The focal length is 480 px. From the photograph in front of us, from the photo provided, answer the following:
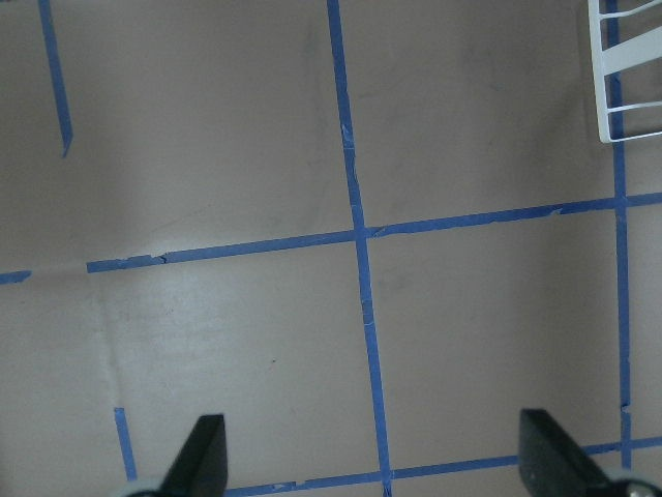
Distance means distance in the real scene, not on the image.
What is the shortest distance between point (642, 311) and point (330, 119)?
341 millimetres

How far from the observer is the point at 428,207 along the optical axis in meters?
0.433

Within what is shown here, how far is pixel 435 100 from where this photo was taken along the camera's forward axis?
0.419m

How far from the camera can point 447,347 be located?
45.3 cm

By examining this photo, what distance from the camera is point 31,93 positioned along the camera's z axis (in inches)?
16.29

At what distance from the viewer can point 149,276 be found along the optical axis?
0.439 m

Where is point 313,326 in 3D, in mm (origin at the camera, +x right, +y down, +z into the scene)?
(-18, 73, 448)

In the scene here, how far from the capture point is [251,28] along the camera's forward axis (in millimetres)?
409

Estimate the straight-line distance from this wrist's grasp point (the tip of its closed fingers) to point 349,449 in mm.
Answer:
336

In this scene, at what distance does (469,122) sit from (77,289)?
1.259ft

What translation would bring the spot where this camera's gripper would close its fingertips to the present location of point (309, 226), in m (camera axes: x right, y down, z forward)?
(-0.033, -0.078, 0.274)

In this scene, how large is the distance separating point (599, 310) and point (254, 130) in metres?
0.357

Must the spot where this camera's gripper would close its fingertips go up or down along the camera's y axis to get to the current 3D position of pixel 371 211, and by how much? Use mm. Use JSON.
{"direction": "up", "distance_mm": 91}

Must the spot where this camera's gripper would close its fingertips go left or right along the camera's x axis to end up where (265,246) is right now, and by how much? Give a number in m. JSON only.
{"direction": "left", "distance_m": 0.073}

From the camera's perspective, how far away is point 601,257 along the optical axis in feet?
1.450

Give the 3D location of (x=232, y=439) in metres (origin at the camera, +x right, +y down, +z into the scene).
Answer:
(-0.097, 0.184, 0.463)

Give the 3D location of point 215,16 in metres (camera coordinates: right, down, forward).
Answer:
(-0.099, -0.197, 0.407)

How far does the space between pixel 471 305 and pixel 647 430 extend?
0.219m

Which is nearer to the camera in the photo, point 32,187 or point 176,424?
point 32,187

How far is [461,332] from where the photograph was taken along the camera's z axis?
451 millimetres

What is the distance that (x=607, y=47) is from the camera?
0.414m

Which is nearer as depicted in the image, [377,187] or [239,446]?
[377,187]

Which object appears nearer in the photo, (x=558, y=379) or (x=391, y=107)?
(x=391, y=107)

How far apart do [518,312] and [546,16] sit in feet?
0.857

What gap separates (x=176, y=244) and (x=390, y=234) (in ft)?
0.636
